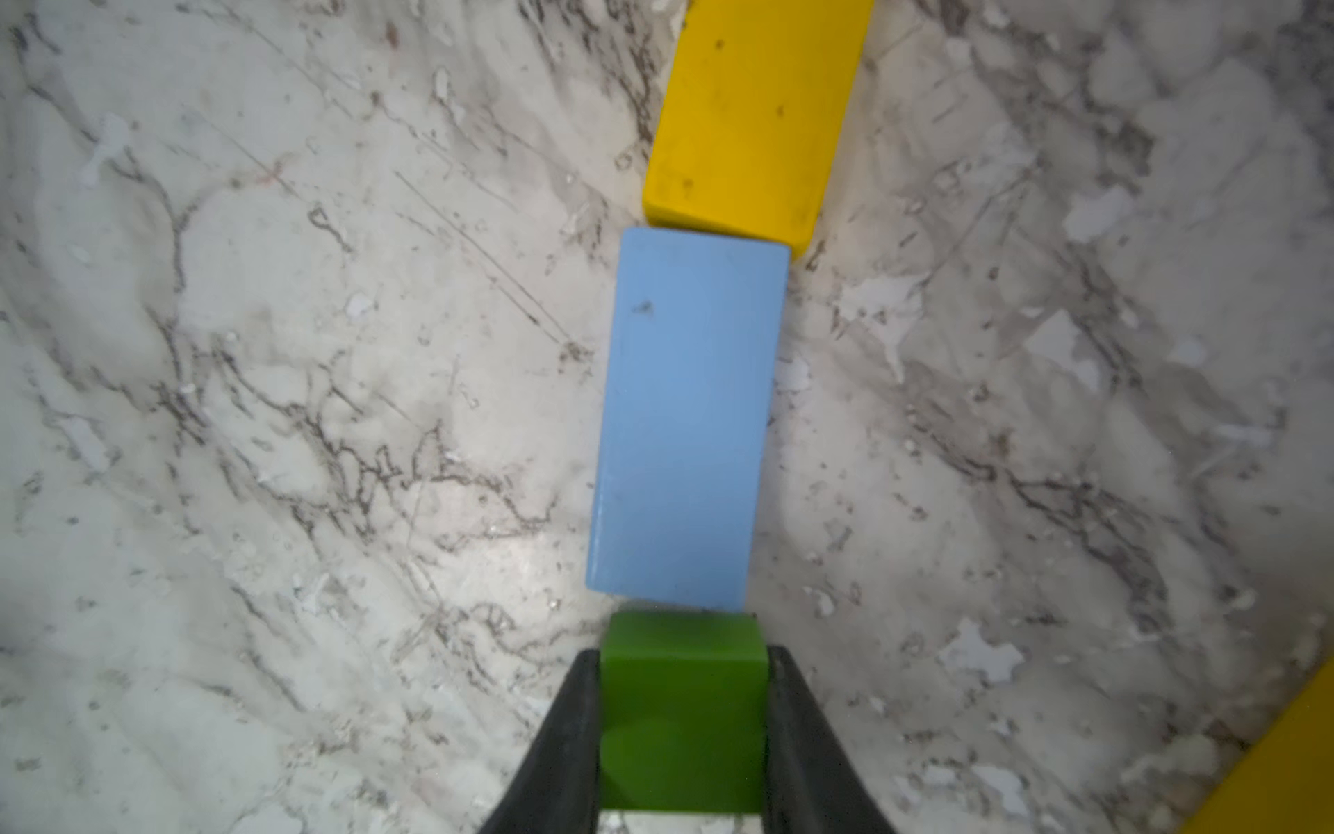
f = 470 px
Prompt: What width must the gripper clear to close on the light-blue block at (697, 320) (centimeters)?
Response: 2.8 cm.

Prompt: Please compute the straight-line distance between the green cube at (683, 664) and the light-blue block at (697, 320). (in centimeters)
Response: 5.5 cm.

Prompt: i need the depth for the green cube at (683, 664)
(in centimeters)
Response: 8.1 cm.

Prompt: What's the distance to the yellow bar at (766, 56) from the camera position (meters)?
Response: 0.076 m.

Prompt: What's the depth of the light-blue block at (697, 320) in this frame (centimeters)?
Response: 8.0 cm.

